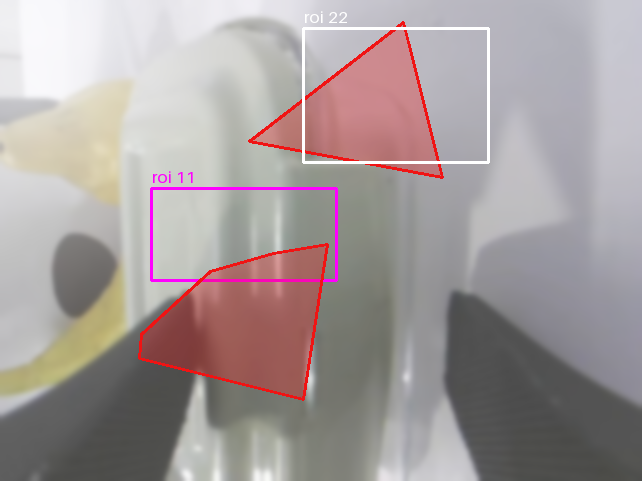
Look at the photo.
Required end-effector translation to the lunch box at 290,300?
left by 0.6 centimetres, up by 1.8 centimetres, back by 1.7 centimetres
